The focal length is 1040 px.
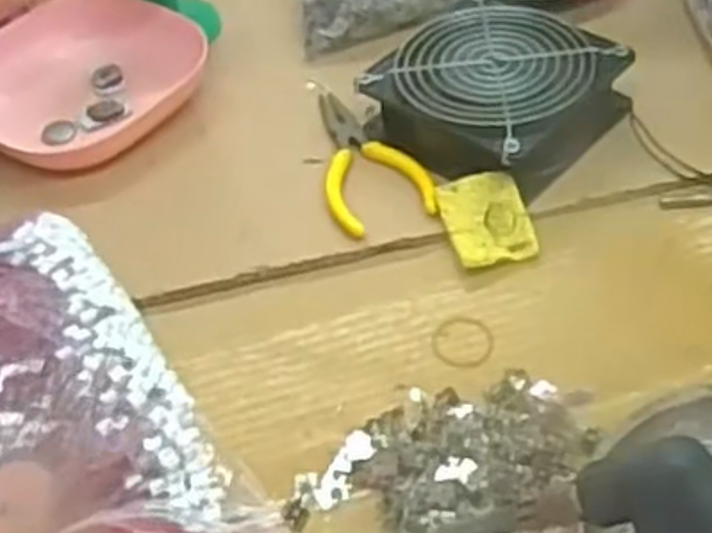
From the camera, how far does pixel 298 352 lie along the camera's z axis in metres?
0.522

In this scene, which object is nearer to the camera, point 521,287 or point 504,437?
point 504,437

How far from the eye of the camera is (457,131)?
55.1 cm

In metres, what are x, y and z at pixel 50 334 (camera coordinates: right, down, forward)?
(-0.129, 0.028, 0.480)

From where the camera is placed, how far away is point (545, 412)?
0.472 meters

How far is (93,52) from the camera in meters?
0.697

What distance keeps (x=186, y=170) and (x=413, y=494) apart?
0.824ft

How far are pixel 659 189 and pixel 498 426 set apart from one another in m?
0.177

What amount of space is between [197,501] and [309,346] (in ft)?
0.331

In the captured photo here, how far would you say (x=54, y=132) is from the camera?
25.56 inches

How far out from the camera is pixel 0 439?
45.0cm

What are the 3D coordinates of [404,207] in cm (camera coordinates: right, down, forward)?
(2.8, -3.3, 56.5)

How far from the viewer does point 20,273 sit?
500 mm

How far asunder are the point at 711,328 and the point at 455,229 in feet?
0.461

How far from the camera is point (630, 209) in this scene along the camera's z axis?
553 mm

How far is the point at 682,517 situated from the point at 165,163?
40.6 centimetres

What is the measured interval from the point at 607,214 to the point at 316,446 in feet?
0.653

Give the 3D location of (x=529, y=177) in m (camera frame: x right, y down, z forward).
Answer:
(0.095, -0.049, 0.556)

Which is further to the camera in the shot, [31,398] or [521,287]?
[521,287]

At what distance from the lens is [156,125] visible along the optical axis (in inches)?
25.19
